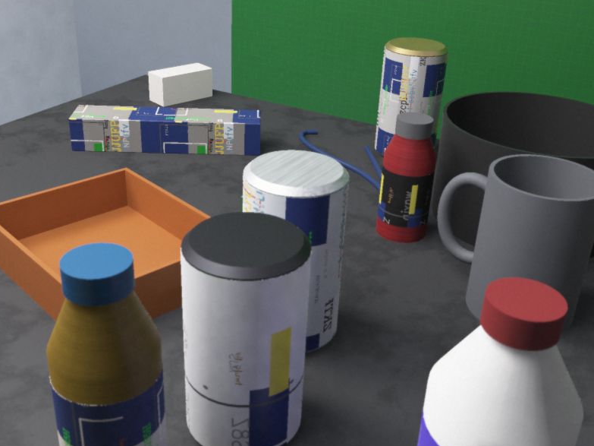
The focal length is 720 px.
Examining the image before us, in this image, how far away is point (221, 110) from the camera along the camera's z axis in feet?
2.601

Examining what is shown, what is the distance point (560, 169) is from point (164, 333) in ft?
1.000

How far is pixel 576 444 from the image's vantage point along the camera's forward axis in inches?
16.31

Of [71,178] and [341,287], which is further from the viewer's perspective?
[71,178]

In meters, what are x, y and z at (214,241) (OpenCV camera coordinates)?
(-0.041, 0.009, 0.358)

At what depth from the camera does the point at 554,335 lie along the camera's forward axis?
0.263 metres

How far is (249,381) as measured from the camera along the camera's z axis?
364mm

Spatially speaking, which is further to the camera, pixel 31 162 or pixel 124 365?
pixel 31 162

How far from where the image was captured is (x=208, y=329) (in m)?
0.354

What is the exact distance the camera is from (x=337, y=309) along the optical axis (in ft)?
1.582

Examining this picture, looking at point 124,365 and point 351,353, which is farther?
point 351,353

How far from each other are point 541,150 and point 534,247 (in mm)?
277

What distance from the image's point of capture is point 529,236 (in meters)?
0.472

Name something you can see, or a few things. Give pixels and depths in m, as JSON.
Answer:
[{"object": "box", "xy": [165, 130], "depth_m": 0.760}, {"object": "bottle", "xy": [105, 356], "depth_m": 0.299}, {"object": "can", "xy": [410, 84], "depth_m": 0.734}]

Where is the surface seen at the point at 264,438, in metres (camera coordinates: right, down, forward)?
(-0.017, 0.115, 0.385)

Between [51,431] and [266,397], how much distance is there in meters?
0.130

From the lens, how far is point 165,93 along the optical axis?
902mm

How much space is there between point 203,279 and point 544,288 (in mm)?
154
